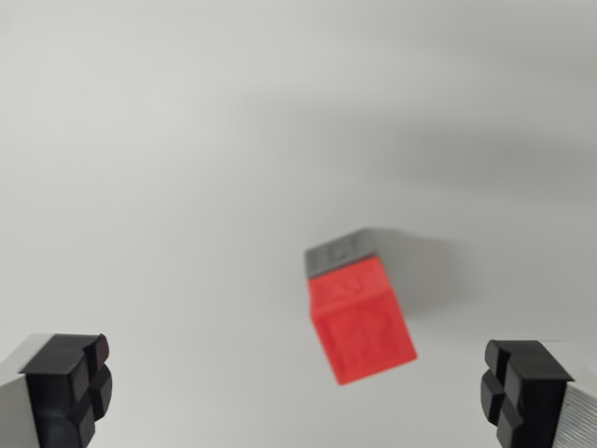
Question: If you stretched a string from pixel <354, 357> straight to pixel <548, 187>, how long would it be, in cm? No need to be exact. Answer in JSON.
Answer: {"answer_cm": 22}

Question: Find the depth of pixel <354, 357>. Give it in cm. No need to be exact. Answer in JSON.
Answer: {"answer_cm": 30}

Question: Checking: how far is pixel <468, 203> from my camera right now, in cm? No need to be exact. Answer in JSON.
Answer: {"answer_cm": 38}

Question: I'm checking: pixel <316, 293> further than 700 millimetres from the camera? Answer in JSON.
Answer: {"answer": false}

